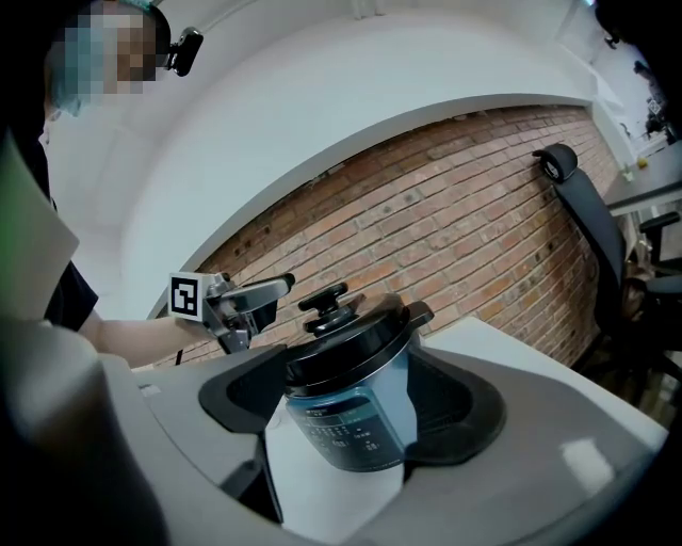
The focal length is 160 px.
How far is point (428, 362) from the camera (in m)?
0.066
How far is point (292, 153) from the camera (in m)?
0.445
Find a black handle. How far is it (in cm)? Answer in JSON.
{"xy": [323, 300], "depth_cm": 25.8}
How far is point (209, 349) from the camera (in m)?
0.723
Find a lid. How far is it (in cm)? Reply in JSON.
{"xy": [352, 338], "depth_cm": 16.1}
